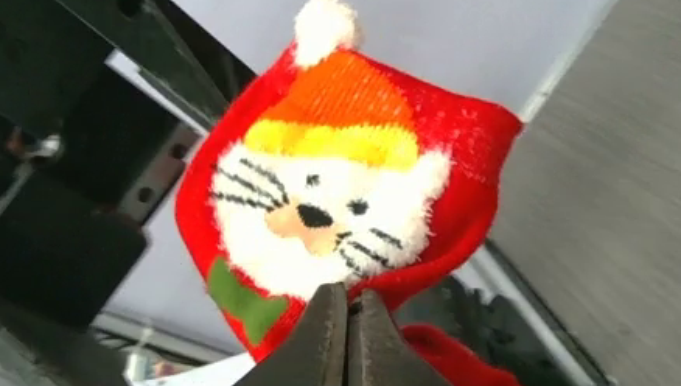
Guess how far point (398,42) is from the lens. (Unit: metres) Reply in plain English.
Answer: Somewhere near 0.670 m.
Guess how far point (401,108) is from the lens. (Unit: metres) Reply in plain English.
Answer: Somewhere near 0.159 m.
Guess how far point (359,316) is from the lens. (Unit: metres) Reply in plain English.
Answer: Somewhere near 0.121 m.
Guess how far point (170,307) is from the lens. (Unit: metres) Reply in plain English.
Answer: Somewhere near 0.746 m.
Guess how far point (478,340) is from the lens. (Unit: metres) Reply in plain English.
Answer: Somewhere near 0.423 m.
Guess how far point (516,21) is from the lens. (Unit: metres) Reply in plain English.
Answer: Somewhere near 0.682 m.
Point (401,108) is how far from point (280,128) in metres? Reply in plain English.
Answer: Best guess: 0.030 m.
